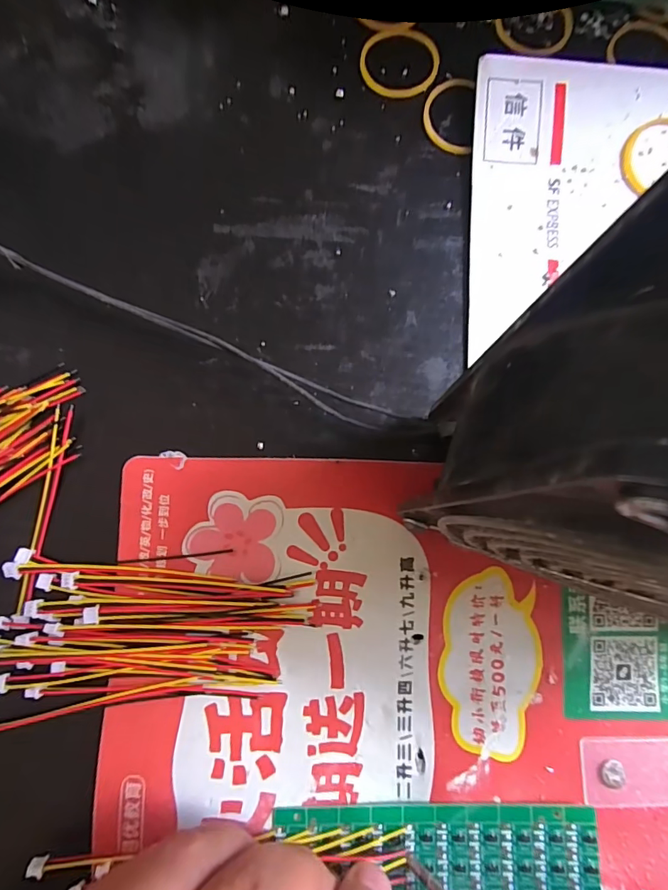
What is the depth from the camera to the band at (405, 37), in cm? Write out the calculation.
Edges: (358, 64), (440, 64)
Physical span across the view ≈ 3.1 cm
Span in pixels = 440 - 358 = 82 px
Focal length ≈ 460 px
Distance from the camera = focal length × physical span / span in pixels = 460 × 3.1 / 82 = 17.4 cm
